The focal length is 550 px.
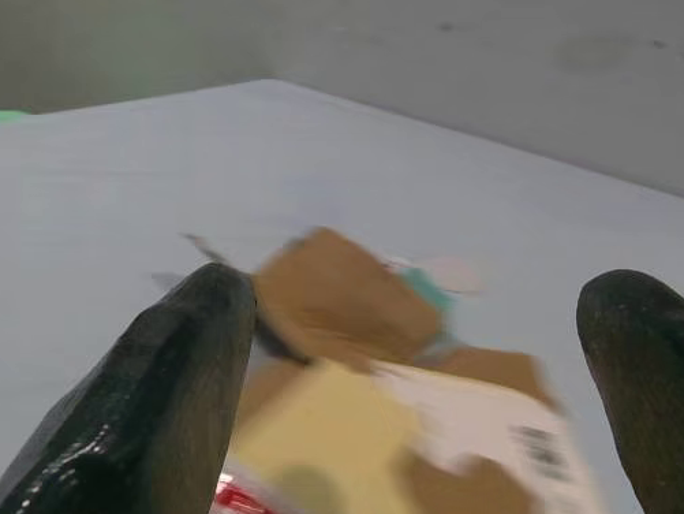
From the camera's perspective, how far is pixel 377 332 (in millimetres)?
251

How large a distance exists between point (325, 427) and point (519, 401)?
0.091m

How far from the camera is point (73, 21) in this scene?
3.067ft

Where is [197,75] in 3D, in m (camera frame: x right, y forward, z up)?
(-0.227, 0.881, 0.284)

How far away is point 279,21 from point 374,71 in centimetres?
16.1

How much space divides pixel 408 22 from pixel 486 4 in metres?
0.118

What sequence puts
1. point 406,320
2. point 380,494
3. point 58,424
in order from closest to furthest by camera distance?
point 58,424
point 380,494
point 406,320

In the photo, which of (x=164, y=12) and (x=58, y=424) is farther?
(x=164, y=12)

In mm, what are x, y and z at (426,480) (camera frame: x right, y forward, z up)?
(26, 164, -67)

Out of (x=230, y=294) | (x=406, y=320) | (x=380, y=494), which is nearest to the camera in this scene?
(x=230, y=294)

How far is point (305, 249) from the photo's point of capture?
29.7cm

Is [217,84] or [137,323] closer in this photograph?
[137,323]

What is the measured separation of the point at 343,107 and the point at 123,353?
0.774m

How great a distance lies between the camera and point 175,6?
85.7 cm

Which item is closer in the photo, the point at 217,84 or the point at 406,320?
the point at 406,320

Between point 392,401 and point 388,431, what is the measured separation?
16mm

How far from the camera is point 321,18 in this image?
0.822 m

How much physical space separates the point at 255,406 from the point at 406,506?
0.057 metres

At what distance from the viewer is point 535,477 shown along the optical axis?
182mm

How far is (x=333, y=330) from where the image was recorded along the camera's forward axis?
9.87 inches

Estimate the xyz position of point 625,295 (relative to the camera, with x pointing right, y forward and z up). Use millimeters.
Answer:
(46, 87, -6)

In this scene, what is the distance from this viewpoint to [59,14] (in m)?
0.942

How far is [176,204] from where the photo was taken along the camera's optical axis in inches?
14.67
